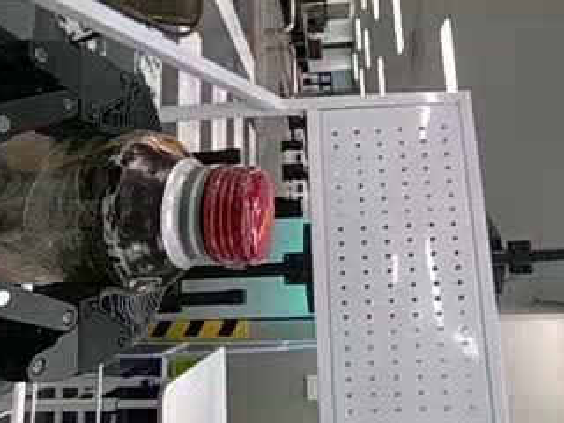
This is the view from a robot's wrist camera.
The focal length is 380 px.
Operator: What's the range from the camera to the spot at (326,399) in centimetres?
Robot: 39.8 cm
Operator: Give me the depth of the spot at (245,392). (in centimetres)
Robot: 204.9 cm
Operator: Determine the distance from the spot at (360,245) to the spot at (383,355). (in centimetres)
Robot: 11.8 cm
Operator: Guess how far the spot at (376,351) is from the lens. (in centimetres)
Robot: 40.1 cm
